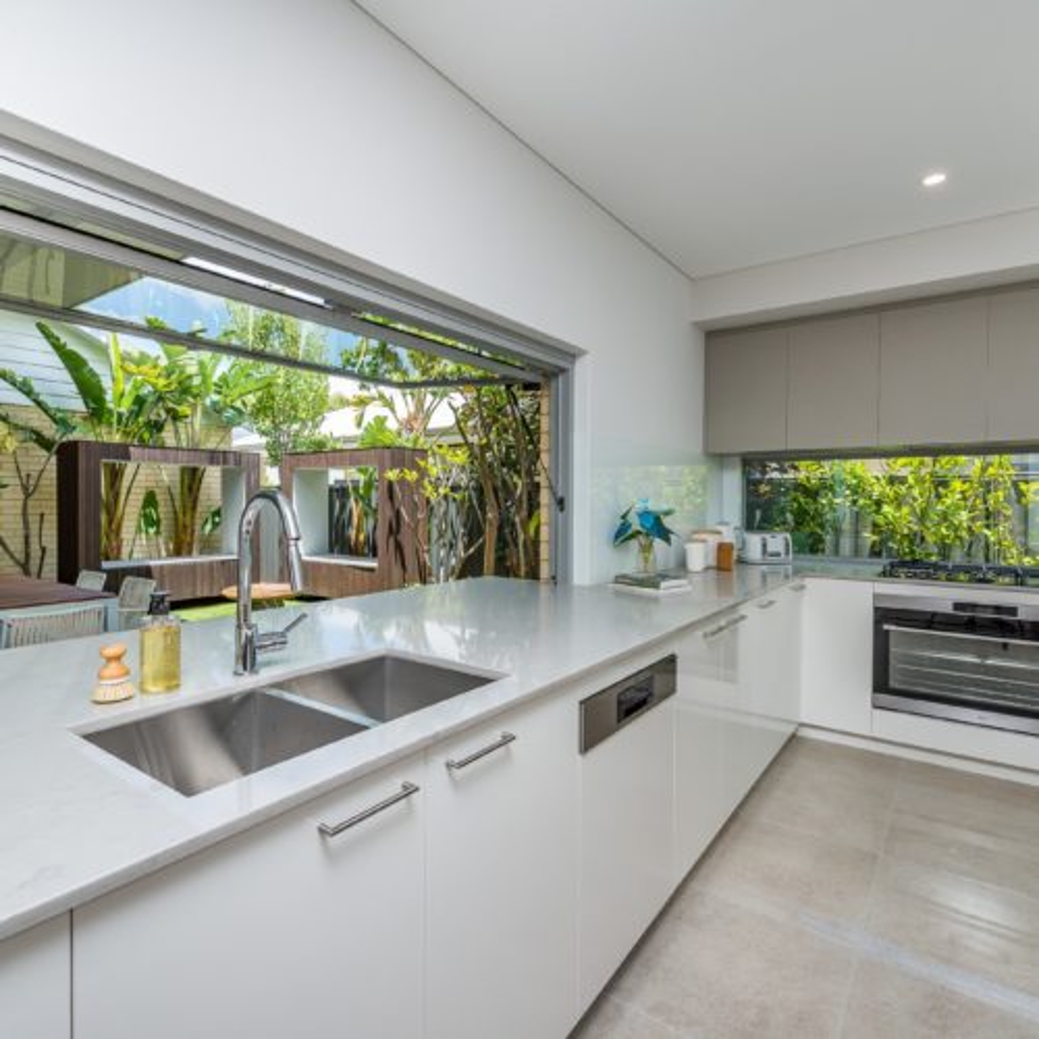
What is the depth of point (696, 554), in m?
3.303
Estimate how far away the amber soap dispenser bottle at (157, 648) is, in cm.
114.6
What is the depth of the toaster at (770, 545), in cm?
361.3
